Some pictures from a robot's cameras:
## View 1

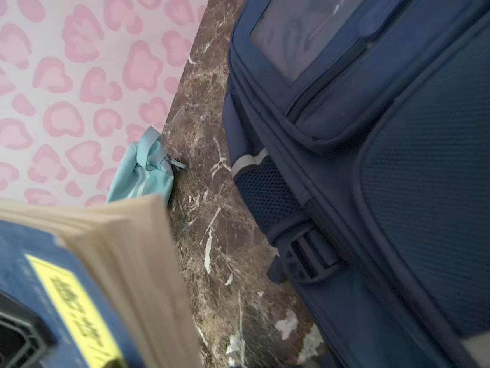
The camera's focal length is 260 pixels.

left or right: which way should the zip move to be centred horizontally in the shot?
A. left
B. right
A
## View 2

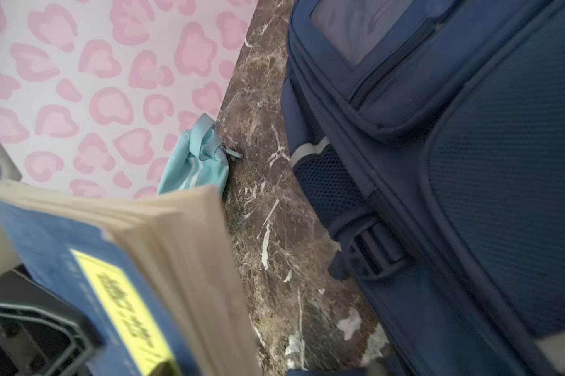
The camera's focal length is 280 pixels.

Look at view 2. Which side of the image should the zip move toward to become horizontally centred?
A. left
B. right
A
